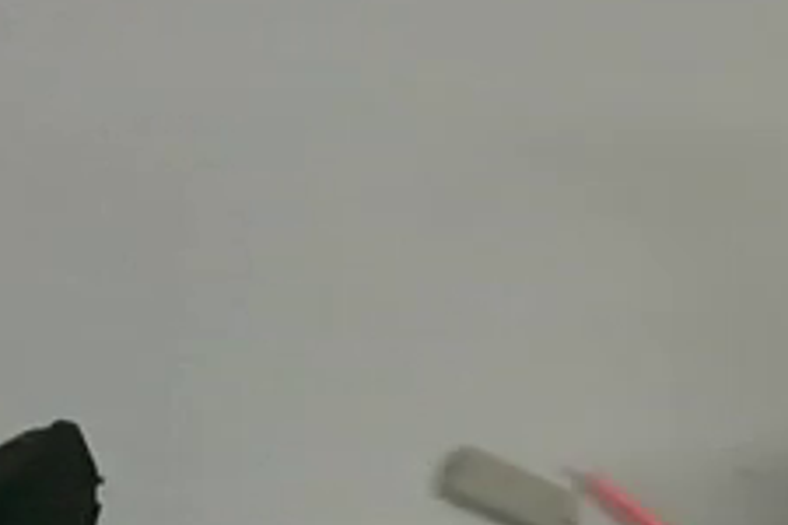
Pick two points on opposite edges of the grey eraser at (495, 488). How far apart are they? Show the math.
Real size ~ 6.0 cm
Edges: (441, 466), (577, 522)
Size in pixels = sqrt((577 - 441)**2 + (522 - 466)**2) = 147 px
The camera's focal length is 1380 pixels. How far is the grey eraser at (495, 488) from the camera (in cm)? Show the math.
Depth = focal length * real size / size in pixels = 1380 * 6.0 / 147 = 56.3 cm
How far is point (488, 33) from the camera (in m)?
0.65
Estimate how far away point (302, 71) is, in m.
0.60
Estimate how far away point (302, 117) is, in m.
0.59
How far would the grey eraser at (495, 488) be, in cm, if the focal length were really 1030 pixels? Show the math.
Depth = focal length * real size / size in pixels = 1030 * 6.0 / 147 = 42.0 cm
